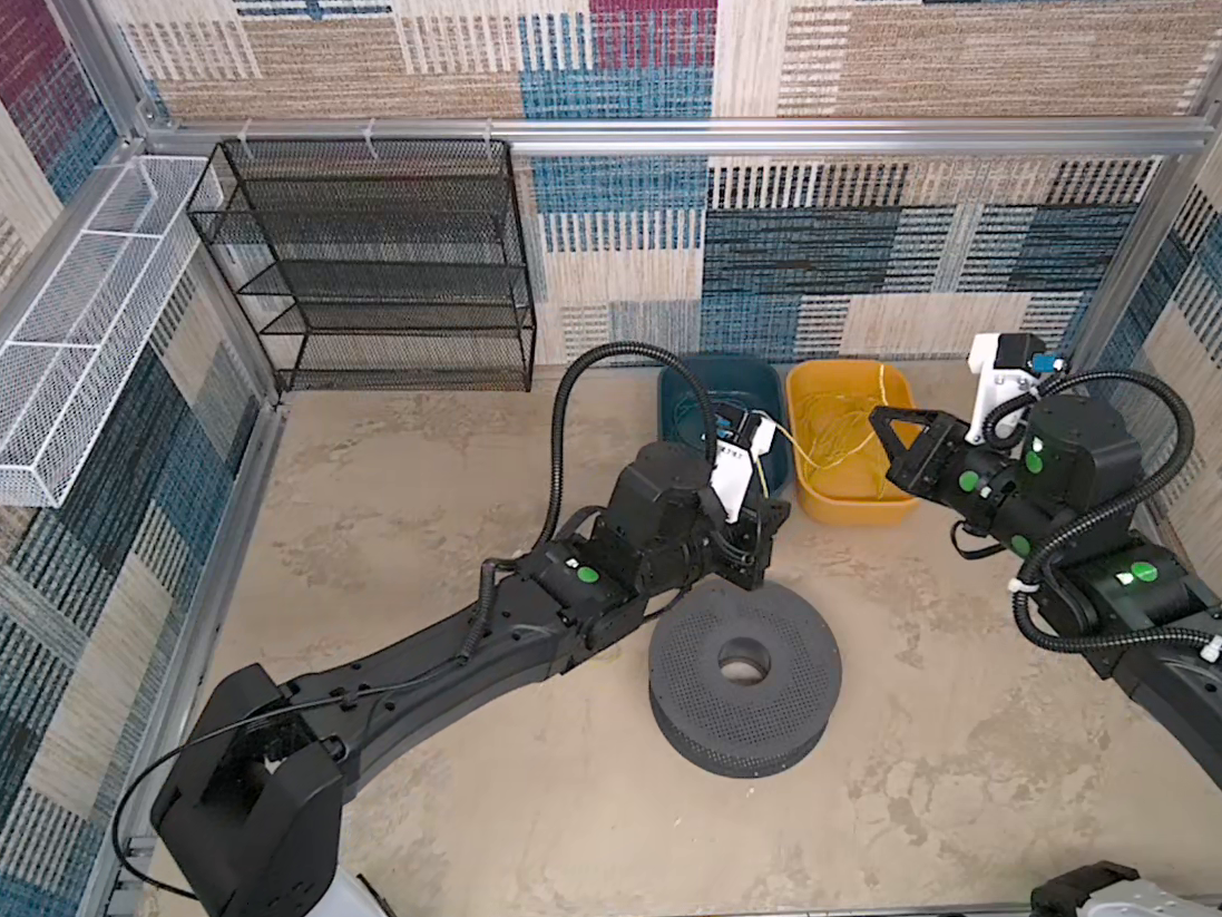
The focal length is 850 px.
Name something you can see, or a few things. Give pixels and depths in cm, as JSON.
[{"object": "black wire shelf rack", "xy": [351, 263], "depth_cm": 112.2}]
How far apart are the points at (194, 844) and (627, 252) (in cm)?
86.2
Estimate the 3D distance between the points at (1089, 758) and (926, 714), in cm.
16.7
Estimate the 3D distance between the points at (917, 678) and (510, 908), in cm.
48.6
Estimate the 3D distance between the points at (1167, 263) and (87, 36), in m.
1.269
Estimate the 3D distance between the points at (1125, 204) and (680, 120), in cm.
59.3
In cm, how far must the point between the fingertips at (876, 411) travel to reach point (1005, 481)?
14.5
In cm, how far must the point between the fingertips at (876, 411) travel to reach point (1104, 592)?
26.3
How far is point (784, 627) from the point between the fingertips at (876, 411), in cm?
27.4
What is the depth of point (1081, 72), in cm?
95.3
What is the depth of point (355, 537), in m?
1.065
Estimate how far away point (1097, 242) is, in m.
1.135
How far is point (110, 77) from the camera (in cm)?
88.9
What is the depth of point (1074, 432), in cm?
54.6
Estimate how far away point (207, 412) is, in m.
1.112
